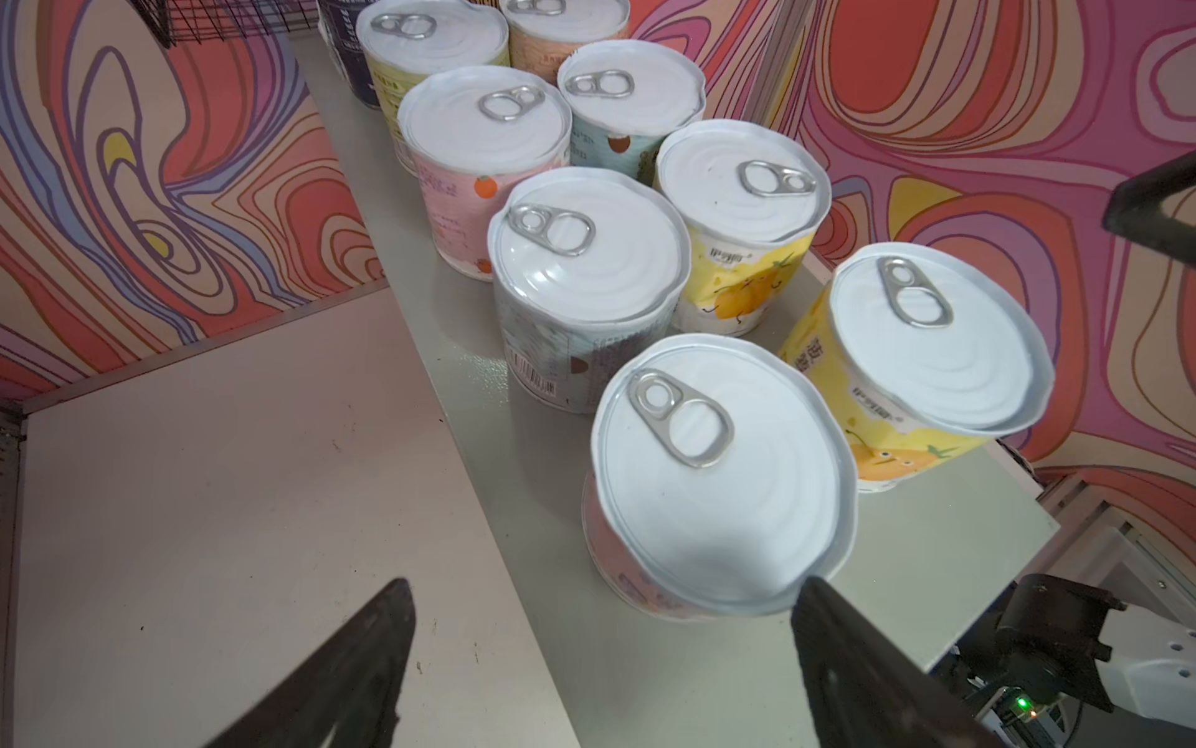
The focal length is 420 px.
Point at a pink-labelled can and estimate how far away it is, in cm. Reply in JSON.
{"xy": [483, 120], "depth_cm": 18.6}
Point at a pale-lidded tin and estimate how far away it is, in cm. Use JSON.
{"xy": [720, 487], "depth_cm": 10.9}
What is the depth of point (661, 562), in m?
0.098
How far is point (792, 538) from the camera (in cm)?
10.3
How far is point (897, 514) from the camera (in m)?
0.176
